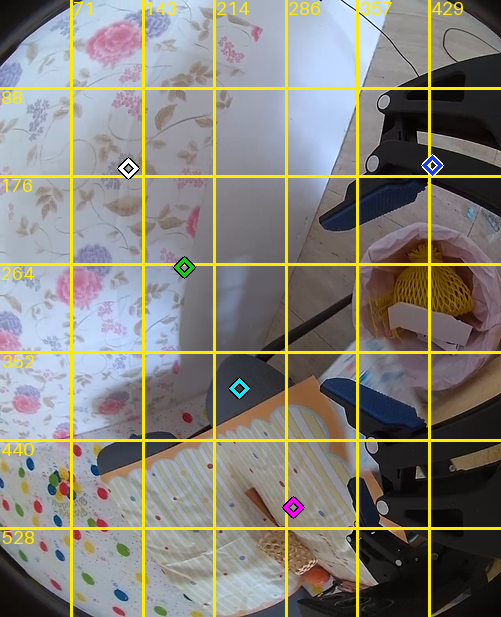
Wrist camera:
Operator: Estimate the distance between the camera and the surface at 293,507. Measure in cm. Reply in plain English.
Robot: As far as I can tell, the surface at 293,507 is 33.1 centimetres from the camera.
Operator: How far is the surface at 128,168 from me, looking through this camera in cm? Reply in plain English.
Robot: The distance from the camera to the surface at 128,168 is 32.6 centimetres.
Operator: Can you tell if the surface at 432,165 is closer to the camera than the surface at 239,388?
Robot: Yes.
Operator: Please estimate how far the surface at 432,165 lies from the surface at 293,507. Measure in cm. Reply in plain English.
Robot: The actual distance between the surface at 432,165 and the surface at 293,507 is close to 51.4 centimetres.
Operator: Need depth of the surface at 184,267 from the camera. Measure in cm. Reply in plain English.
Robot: The surface at 184,267 sits 55.3 centimetres from the camera.
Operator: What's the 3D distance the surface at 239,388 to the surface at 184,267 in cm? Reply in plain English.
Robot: As the crow flies, the surface at 239,388 to the surface at 184,267 is 33.2 centimetres.
